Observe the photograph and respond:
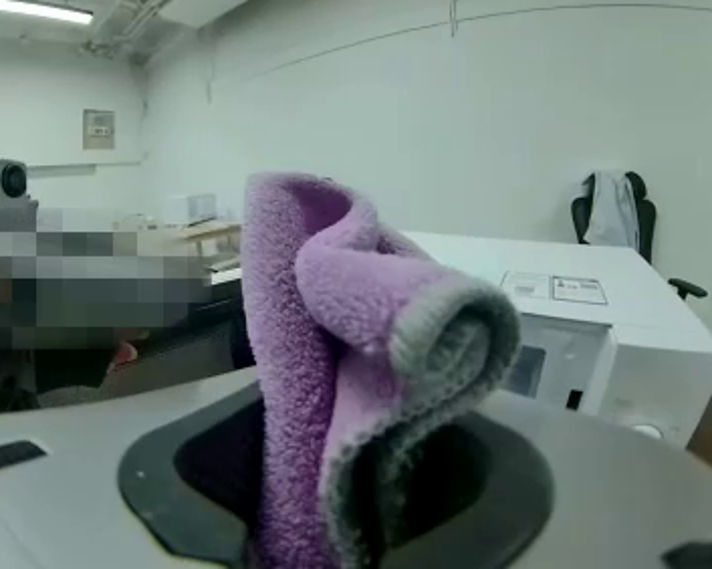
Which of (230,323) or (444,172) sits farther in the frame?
(444,172)

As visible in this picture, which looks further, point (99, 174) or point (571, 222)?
point (99, 174)

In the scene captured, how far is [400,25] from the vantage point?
1644 mm

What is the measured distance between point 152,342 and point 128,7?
12.960 ft

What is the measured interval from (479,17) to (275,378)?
228.9 cm

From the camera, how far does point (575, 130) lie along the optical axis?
4.552ft

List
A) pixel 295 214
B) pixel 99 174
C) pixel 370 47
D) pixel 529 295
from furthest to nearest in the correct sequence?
1. pixel 99 174
2. pixel 370 47
3. pixel 529 295
4. pixel 295 214

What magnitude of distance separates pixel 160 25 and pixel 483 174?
4.16 meters

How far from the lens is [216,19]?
7.880ft

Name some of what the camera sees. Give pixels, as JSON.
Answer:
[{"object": "cloth", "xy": [347, 372]}]

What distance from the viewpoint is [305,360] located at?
85mm

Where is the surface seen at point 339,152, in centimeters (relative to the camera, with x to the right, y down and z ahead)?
(-12.1, -100.0, 216.7)

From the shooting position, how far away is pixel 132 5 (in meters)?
1.83

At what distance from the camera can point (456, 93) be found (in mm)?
1647

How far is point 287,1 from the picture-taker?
195.8 centimetres

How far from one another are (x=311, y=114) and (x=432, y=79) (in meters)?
1.02

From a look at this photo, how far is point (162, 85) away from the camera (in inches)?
124.46

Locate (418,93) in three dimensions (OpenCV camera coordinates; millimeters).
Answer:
(435, -1257, 1761)
